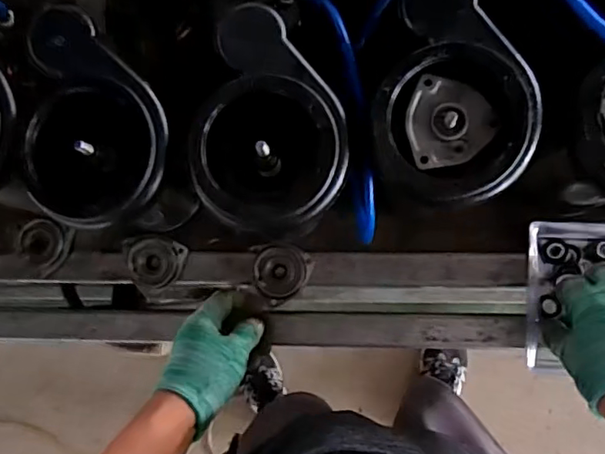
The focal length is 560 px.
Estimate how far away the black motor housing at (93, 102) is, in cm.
43.9
